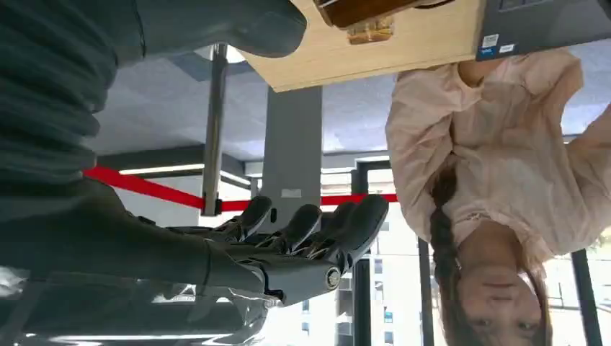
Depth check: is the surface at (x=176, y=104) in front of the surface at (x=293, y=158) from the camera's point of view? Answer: No
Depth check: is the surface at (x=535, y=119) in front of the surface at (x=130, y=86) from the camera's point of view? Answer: Yes
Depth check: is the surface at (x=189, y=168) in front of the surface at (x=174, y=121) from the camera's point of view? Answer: No
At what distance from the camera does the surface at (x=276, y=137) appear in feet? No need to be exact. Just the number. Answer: 4
